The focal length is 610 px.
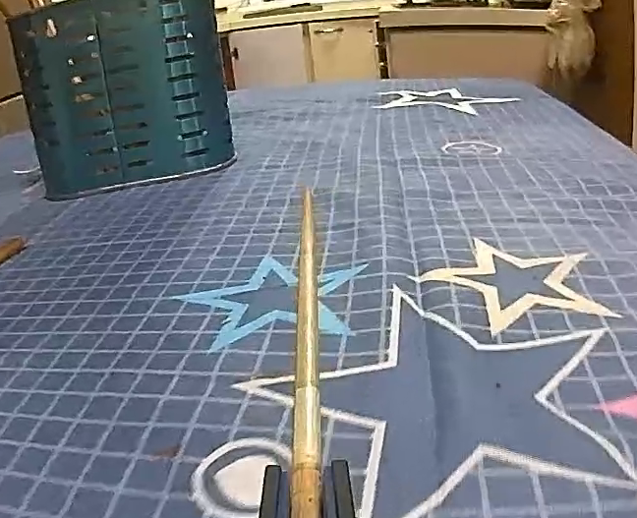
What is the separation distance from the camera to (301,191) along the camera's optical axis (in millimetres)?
350

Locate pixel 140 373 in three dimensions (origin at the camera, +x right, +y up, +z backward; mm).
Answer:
(-59, -37, -190)

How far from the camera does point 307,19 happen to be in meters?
2.898

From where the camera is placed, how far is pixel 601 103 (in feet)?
4.473

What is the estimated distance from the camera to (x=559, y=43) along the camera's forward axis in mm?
1337

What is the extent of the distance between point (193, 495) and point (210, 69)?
1.086 feet

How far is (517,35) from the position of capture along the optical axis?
1.483 metres

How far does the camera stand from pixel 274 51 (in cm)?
297.3

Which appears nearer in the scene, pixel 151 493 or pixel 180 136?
pixel 151 493

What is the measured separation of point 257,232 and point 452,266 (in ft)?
0.343

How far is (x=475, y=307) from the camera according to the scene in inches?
8.19

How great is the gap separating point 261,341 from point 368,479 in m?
0.076

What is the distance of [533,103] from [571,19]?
917 millimetres

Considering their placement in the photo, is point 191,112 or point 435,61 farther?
point 435,61

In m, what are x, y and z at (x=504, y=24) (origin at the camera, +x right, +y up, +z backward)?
(0.495, 0.635, -1.484)

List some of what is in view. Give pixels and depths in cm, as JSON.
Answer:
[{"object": "utensil holder", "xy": [128, 90], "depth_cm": 38.8}]

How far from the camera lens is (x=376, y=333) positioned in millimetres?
198

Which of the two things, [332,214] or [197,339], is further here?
[332,214]
